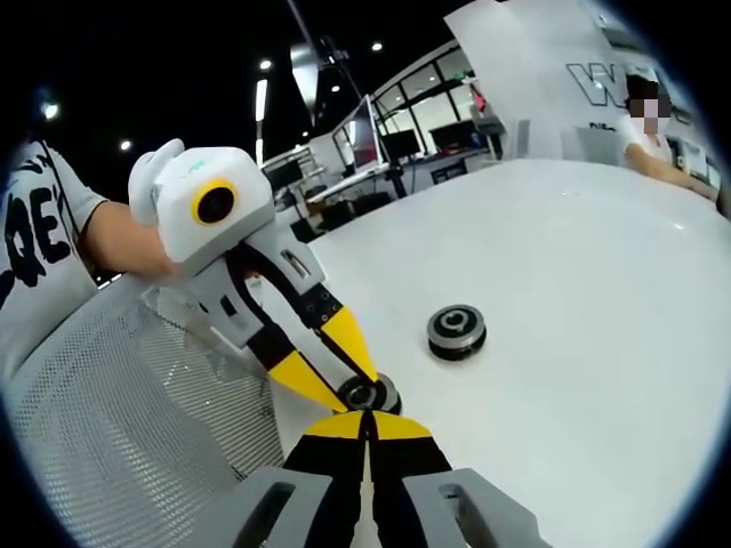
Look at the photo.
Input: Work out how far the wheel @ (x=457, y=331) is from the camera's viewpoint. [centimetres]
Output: Depth: 15 cm.
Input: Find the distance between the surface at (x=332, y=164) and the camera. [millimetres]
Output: About 3872 mm.
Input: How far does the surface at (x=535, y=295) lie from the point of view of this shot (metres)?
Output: Close to 0.17 m.
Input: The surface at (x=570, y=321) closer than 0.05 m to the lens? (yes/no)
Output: no
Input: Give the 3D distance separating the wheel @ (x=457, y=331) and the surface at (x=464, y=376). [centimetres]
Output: Straight line: 3 cm.
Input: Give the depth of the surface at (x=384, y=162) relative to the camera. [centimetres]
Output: Roughly 63 cm.
